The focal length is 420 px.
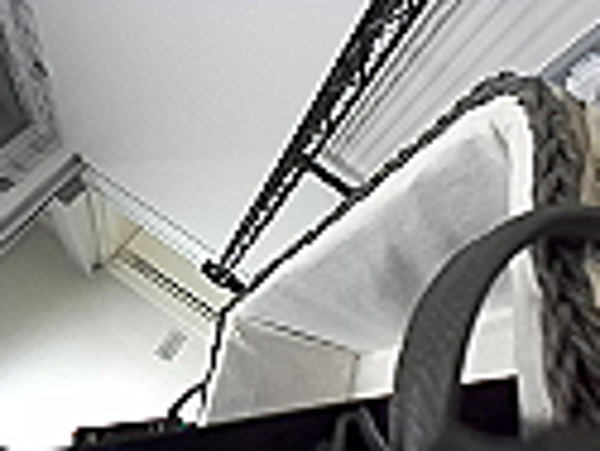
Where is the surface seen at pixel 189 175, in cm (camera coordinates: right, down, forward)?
(-33.8, -15.5, 130.5)

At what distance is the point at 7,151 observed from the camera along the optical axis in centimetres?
148.3

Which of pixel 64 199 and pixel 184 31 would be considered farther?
pixel 64 199

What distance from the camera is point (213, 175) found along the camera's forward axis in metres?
1.240

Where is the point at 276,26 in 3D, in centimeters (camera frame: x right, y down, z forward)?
(-4.2, -35.3, 74.6)

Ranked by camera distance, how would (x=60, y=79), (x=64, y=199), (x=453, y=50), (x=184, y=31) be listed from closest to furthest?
(x=453, y=50), (x=184, y=31), (x=60, y=79), (x=64, y=199)

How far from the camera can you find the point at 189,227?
1615 mm

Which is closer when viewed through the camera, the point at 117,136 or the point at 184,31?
the point at 184,31

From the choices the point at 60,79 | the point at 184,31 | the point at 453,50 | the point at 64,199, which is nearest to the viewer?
the point at 453,50

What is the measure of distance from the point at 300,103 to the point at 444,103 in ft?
0.993

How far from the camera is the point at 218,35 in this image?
2.722ft

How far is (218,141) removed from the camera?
109.8 centimetres

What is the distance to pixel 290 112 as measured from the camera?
901 millimetres

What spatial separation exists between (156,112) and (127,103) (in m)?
0.095

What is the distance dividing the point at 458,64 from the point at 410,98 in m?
0.100

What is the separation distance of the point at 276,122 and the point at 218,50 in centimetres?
18.8

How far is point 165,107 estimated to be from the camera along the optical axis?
1.096 metres

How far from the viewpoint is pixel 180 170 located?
51.55 inches

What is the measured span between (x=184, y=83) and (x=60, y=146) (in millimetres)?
831

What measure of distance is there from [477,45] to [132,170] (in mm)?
1205

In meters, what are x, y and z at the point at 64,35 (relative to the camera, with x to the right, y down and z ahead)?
(-0.581, -0.470, 1.058)

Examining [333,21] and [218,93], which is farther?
[218,93]

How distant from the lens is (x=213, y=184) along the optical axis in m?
1.280
